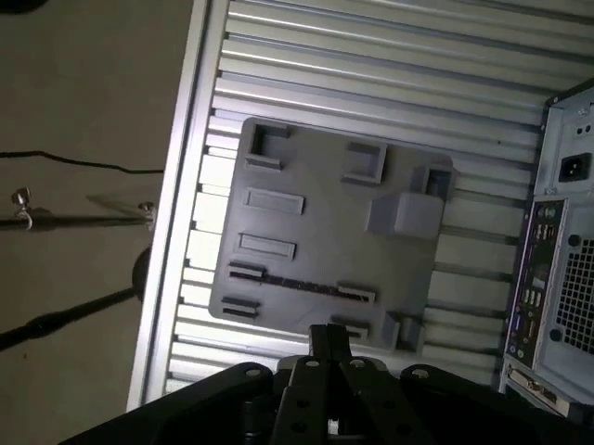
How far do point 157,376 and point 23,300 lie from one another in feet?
3.601

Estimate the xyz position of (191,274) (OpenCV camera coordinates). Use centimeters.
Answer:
(-11.0, 5.0, 37.9)

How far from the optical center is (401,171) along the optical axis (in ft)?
1.214

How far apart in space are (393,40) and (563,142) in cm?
19.6

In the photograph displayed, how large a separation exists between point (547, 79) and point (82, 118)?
4.126ft

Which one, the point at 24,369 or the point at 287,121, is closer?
the point at 287,121

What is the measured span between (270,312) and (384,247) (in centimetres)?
13.3

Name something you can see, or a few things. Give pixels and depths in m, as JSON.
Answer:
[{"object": "flat grey plastic tray", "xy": [325, 223], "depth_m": 0.370}]

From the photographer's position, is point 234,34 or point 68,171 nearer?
point 234,34

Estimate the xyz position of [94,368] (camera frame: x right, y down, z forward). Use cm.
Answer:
(-65.5, 45.8, 117.0)

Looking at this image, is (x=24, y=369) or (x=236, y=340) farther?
(x=24, y=369)

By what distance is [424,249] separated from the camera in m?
0.374

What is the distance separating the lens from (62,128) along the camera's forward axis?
1173 mm

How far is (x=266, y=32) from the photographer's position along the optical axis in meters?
0.375

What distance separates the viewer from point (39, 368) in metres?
1.166

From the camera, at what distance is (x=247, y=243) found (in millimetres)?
363

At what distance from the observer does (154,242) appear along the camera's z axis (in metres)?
0.376

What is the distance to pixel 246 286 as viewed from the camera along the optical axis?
1.212 feet
